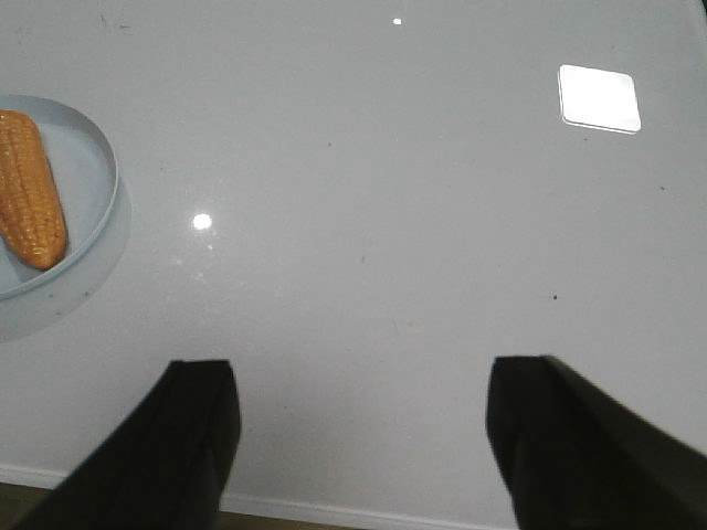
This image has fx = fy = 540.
Give the depth of the point at (684,63) relative to the camera.
=> 0.573 m.
Compare the depth of the point at (375,407) and the point at (551,277). Which is farther?
=> The point at (551,277).
Let me know how far beyond the point at (221,403) the point at (305,53) sits along the viewing direction.
=> 0.424 m.
Quick check: how far is the point at (305,53) from the point at (684,63)?
=> 0.395 m.
Where along the depth axis is the point at (161,508), counting from the camera?
=> 0.073 m.
How far apart are the point at (221,403) and the point at (193,424) in real space, point to point?
=> 0.009 m.
How far is the point at (193,424) from me, looking through this camera?
=> 0.090 m.
